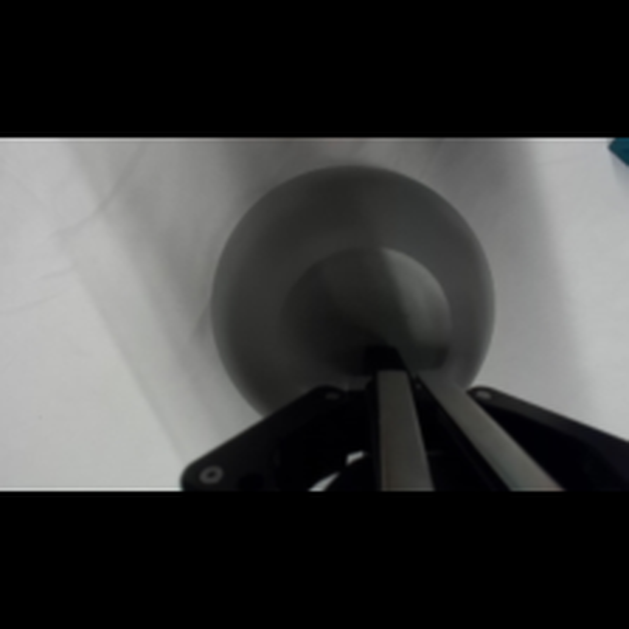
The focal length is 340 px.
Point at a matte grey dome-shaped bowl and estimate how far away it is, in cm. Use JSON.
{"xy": [329, 265], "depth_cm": 15.5}
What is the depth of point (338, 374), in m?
0.163
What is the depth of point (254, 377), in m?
0.188
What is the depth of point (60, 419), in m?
0.232
